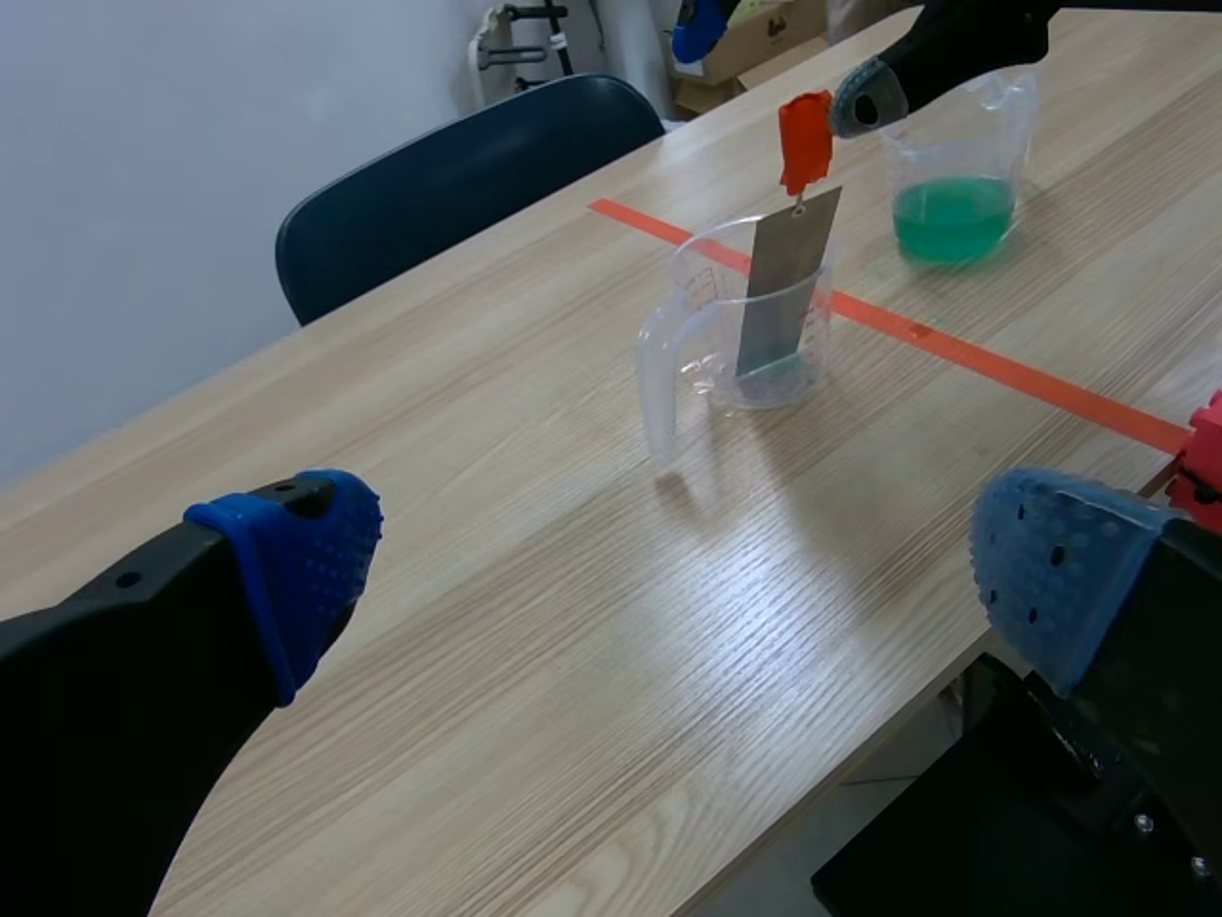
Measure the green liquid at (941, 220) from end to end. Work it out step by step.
Actual size ≈ 7.3 cm
Edge pixels: (894, 220), (1011, 220)
Apparent size = 1011 - 894 = 117 px
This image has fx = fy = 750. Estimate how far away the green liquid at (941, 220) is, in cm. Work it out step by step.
Distance from the camera = focal length · actual size / apparent size = 750 · 7.3 / 117 = 46.8 cm
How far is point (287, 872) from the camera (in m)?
0.314
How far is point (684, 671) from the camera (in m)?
0.336
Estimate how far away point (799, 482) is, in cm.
39.9
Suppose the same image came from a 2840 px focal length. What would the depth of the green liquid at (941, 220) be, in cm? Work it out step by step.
Distance from the camera = focal length · actual size / apparent size = 2840 · 7.3 / 117 = 177.2 cm
